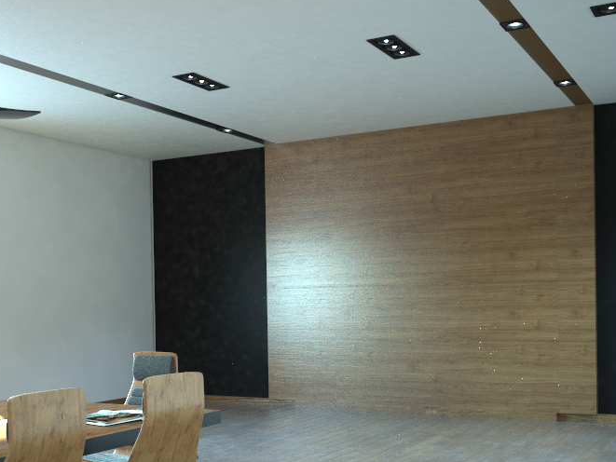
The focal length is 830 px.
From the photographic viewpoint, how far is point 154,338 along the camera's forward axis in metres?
12.7

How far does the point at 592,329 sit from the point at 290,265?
13.4 ft

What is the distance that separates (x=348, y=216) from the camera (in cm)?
1121

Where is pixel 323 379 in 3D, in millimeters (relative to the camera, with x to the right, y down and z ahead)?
(219, 2037, 11205)

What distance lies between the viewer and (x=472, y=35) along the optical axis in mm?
7298

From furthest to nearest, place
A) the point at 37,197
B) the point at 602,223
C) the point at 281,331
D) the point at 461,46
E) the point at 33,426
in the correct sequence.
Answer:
the point at 281,331 > the point at 37,197 > the point at 602,223 > the point at 461,46 > the point at 33,426

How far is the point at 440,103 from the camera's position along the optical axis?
9700 millimetres

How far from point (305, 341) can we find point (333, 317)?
551mm

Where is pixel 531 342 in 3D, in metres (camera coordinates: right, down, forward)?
(2.70, 1.34, 9.95)

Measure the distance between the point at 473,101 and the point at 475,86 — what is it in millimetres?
660

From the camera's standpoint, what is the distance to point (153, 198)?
12.9 metres

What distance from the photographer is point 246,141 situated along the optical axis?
1158 centimetres

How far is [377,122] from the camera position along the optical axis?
10597 mm

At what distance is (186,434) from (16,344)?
7002mm

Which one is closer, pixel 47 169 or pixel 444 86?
pixel 444 86

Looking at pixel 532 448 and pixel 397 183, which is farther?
pixel 397 183

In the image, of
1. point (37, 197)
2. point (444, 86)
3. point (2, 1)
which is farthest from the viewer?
point (37, 197)

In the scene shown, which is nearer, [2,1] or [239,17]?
[2,1]

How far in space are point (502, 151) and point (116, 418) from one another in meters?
6.99

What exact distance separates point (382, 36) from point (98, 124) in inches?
176

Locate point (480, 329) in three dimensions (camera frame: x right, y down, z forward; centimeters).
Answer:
(214, 122, 1025)

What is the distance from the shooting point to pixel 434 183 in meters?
10.7

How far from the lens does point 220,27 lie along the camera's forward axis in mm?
6911
